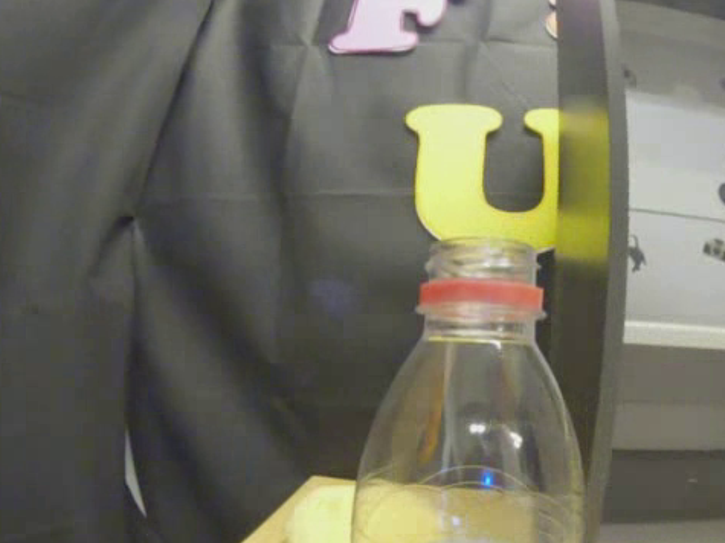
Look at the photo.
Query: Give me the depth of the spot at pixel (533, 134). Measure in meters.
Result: 0.872
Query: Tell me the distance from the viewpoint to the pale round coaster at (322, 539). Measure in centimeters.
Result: 42.4
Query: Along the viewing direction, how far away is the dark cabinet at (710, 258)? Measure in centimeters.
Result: 60.7
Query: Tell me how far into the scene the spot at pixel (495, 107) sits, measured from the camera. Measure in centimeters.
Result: 90.0
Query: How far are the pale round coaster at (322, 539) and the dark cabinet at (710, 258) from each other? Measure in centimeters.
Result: 69.3
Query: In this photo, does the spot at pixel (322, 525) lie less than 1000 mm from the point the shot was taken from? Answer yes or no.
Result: yes
